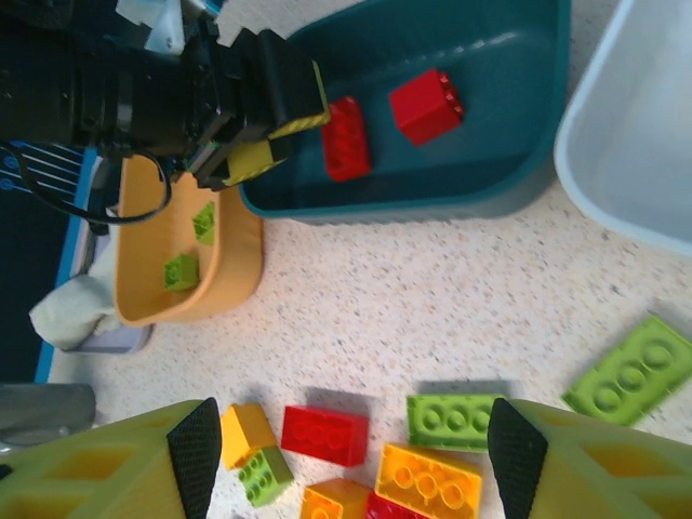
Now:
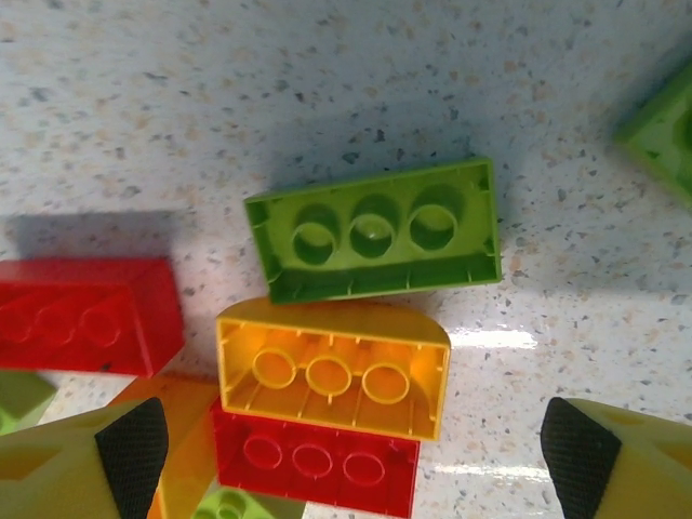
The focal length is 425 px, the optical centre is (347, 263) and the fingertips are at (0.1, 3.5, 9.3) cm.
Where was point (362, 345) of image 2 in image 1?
[444, 471]
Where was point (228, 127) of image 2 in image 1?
[407, 366]
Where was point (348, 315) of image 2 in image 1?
[440, 455]
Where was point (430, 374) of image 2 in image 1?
[472, 494]
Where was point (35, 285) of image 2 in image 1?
[314, 414]
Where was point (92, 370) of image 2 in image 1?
[325, 458]
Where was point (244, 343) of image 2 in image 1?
[393, 460]
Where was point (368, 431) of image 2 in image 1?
out of view
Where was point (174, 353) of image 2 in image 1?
[360, 463]
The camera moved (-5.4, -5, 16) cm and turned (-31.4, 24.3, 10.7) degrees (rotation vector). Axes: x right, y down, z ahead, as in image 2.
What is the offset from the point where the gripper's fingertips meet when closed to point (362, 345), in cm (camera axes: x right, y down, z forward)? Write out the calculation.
In image 1: (444, 471)
Lens distortion: small
Without the rotation = (444, 471) rotated by (31.4, -24.3, -10.7) degrees = (269, 218)
Disparity in y = 218 - 345 = -127 px
Pixels from centre = 218 - 263 = -45 px
Depth = (focal length * move down - pixels from centre * move ahead) / disparity = (425 * (-5) - (-45) * 16) / (-127) = (-2125 - (-720)) / (-127) = -1405 / (-127) = 11.1 cm
Right of the camera = (x - centre x) * depth / focal length = (362 - 347) * 11.1 / 425 = 0.4 cm
Down from the camera = (y - centre y) * depth / focal length = (345 - 263) * 11.1 / 425 = 2.1 cm
Offset = (right, down, depth) - fingertips = (0.4, 2.1, 11.1) - (0.1, 3.5, 9.3) = (0.3, -1.4, 1.8) cm
Between the fingers? no
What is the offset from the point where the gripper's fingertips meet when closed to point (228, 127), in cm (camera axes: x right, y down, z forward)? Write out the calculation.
In image 1: (407, 366)
Lens distortion: small
Without the rotation = (407, 366) rotated by (31.4, -24.3, -10.7) degrees = (214, 128)
Disparity in x = 214 - 228 = -14 px
Pixels from centre = 214 - 347 = -133 px
Depth = (focal length * move right - pixels from centre * move ahead) / disparity = (425 * (-5.4) - (-133) * 16) / (-14) = (-2295 - (-2128)) / (-14) = -167 / (-14) = 11.9 cm
Right of the camera = (x - centre x) * depth / focal length = (228 - 347) * 11.9 / 425 = -3.3 cm
Down from the camera = (y - centre y) * depth / focal length = (127 - 263) * 11.9 / 425 = -3.8 cm
Offset = (right, down, depth) - fingertips = (-3.3, -3.8, 11.9) - (0.1, 3.5, 9.3) = (-3.4, -7.3, 2.6) cm
Between the fingers? no
